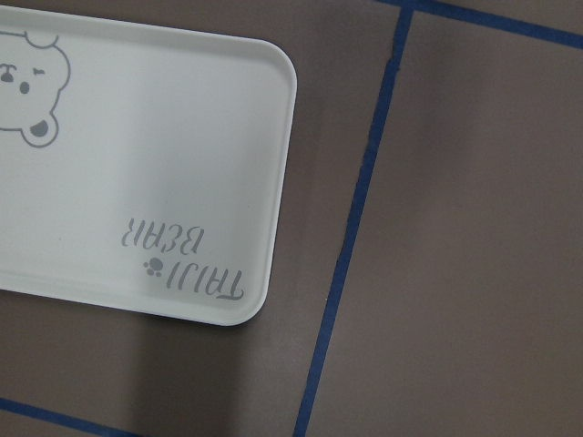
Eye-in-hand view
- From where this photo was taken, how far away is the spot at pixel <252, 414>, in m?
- Approximately 0.35 m
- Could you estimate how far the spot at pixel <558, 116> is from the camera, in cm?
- Approximately 32 cm
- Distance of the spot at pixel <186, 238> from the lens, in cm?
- Approximately 34 cm
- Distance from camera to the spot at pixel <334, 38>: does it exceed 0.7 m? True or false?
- False
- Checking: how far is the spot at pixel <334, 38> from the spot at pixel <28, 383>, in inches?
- Approximately 15 in
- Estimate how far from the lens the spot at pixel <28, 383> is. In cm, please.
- Approximately 35 cm
